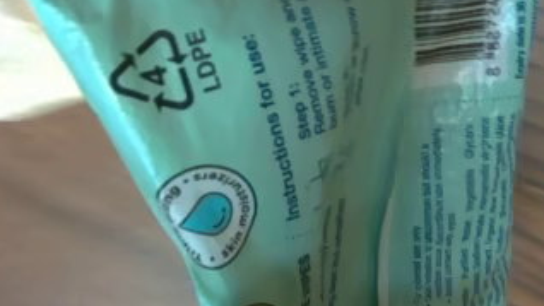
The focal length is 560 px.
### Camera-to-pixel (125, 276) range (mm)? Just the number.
198

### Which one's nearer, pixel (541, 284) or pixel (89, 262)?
pixel (541, 284)

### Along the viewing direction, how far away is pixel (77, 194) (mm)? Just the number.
194

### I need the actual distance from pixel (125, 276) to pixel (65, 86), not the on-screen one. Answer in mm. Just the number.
72

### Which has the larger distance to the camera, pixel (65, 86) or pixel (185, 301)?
pixel (185, 301)

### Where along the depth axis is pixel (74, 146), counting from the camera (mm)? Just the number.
189

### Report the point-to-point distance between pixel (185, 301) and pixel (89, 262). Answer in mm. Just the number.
37

